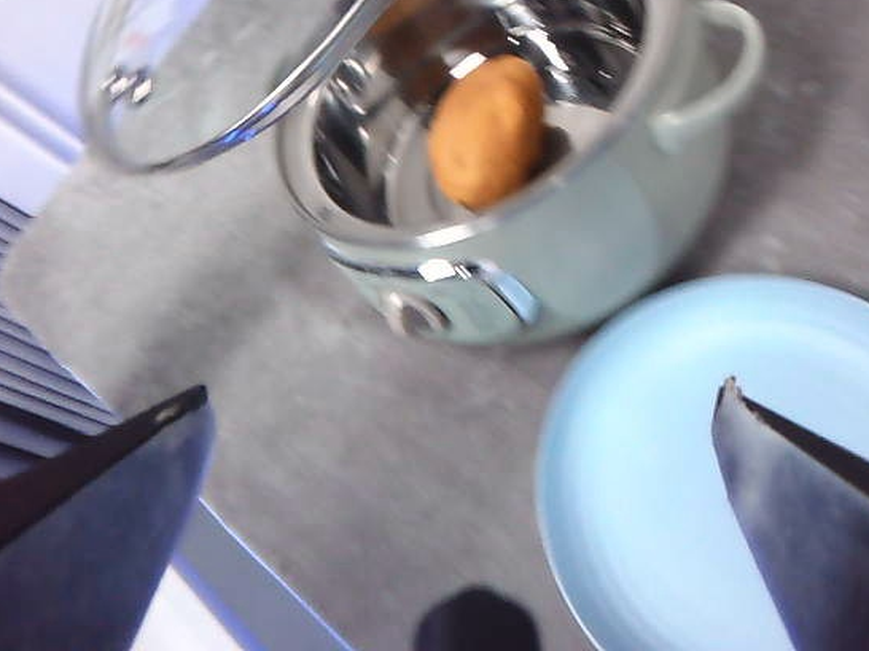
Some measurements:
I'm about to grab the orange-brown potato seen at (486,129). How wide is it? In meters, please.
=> 0.066 meters
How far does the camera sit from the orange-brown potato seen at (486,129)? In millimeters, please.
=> 395 millimeters
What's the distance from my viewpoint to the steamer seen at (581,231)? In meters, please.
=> 0.335 meters
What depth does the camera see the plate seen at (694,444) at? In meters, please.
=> 0.360 meters
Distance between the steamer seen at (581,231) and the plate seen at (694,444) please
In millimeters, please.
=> 124 millimeters
